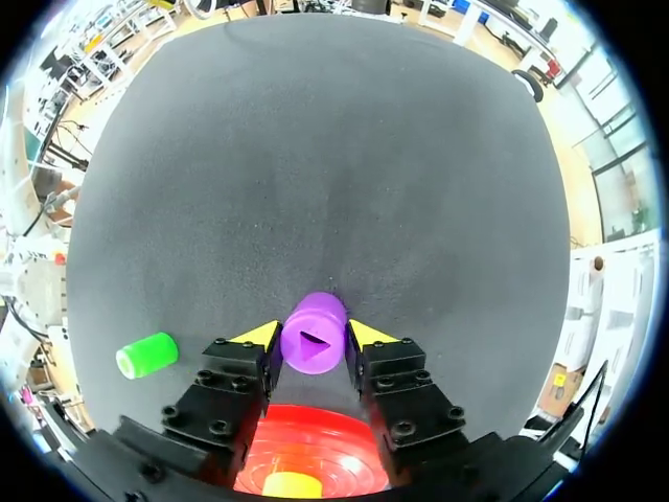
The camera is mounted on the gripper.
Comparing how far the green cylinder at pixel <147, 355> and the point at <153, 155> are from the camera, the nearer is the green cylinder at pixel <147, 355>.
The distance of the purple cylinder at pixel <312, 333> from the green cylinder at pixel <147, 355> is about 5.1 inches.
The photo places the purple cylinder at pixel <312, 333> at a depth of 3.2 inches.
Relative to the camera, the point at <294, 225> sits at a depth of 5.8 inches.
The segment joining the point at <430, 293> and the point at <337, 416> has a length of 4.4 inches.
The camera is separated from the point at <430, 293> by 5.4 inches.
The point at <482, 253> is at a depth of 5.4 inches.
